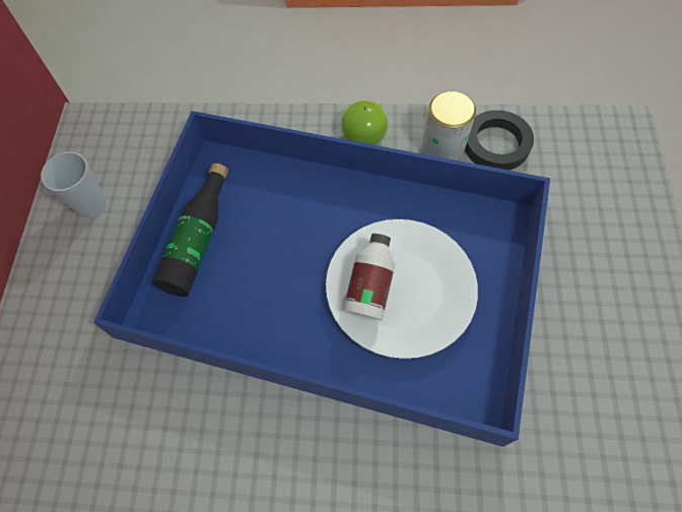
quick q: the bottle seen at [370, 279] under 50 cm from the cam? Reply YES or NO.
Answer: NO
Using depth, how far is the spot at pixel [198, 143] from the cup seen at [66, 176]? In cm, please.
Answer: approximately 23.2 cm
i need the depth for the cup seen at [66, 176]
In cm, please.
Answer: approximately 90.7 cm
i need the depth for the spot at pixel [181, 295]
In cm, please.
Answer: approximately 86.6 cm
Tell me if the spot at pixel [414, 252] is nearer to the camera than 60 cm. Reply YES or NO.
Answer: NO
